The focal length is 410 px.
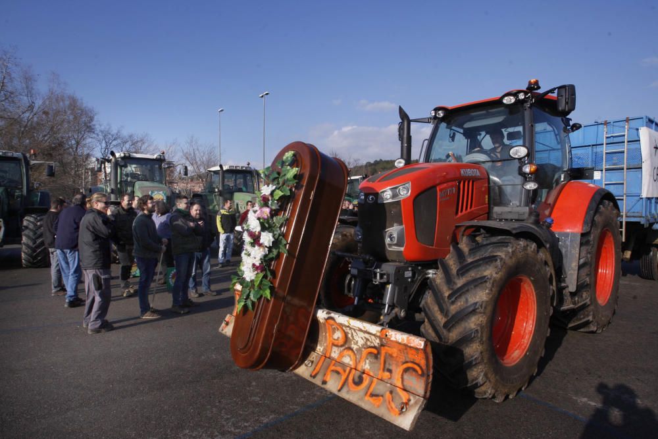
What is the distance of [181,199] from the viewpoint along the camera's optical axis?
21.1ft

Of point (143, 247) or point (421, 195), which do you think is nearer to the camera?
point (421, 195)

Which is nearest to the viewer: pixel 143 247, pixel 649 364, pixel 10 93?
pixel 649 364

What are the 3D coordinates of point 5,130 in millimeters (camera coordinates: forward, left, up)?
(22828, 17854, 4904)

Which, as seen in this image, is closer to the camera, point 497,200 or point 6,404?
point 6,404

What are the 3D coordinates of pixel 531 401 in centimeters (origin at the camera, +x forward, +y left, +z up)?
(334, -164, -147)

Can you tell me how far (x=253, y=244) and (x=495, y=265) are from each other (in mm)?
1833

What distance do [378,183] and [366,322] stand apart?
1395mm

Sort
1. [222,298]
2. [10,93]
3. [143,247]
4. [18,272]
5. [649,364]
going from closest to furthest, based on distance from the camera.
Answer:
1. [649,364]
2. [143,247]
3. [222,298]
4. [18,272]
5. [10,93]

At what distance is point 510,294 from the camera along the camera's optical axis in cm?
361

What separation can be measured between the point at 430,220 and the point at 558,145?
2422 millimetres

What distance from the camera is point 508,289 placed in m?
3.57

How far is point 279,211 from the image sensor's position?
10.7 feet

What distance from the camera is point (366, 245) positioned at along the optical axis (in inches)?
151

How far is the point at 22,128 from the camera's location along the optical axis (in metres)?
23.9

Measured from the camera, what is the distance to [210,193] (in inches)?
595

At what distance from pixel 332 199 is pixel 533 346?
2093 millimetres

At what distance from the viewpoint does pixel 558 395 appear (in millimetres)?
3416

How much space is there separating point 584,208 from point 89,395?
16.9ft

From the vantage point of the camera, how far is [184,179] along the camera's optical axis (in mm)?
34750

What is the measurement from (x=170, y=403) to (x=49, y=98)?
30.8 metres

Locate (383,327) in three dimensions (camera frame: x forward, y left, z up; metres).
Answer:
(2.88, -0.38, -0.75)

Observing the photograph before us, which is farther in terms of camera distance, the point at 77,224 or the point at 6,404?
the point at 77,224
